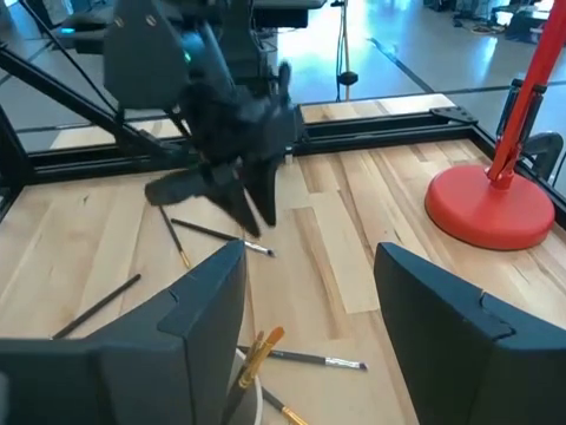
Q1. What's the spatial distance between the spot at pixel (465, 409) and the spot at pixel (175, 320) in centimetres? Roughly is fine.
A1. 5

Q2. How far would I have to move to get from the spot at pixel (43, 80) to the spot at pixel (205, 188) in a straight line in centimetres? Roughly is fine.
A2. 32

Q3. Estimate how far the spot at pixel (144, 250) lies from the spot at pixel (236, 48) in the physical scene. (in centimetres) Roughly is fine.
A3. 29

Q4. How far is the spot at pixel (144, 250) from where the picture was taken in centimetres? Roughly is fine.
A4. 46

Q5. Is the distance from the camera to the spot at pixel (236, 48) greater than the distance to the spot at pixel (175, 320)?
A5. yes

